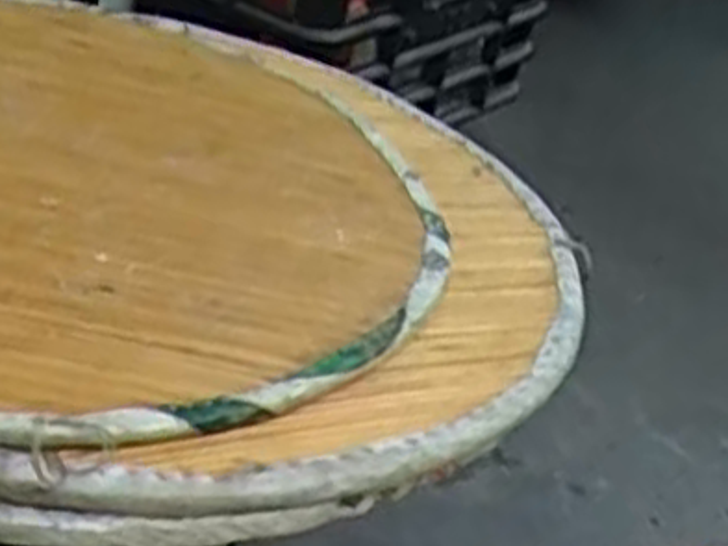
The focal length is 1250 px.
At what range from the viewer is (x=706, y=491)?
1432 millimetres

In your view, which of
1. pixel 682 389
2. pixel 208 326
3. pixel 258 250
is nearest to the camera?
pixel 208 326

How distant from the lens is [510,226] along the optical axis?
2.898ft

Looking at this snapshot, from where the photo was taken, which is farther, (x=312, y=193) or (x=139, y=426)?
(x=312, y=193)

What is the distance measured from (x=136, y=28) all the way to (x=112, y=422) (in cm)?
49.9

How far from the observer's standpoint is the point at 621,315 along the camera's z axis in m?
1.711

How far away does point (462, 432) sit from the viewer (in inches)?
26.24

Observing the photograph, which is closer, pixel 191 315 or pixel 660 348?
pixel 191 315

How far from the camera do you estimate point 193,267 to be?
2.407 ft

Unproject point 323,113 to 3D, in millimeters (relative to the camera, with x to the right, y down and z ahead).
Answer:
(-31, -119, 940)

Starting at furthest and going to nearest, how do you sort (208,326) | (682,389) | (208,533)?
(682,389), (208,326), (208,533)

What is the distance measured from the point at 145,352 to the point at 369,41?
586mm

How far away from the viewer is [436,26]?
1.263 metres

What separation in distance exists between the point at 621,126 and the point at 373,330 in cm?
151.7

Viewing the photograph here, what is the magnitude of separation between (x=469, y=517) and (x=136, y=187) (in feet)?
2.243

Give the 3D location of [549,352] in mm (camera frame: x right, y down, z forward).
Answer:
(109, 48, 754)

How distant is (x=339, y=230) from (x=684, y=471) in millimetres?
791

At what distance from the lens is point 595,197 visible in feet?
6.309

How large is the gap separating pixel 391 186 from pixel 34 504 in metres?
0.380

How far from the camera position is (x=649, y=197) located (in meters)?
1.969

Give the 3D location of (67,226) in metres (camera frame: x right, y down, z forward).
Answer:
(-0.180, -0.028, 0.744)

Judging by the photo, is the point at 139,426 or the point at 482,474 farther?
the point at 482,474

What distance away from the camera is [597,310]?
67.28 inches
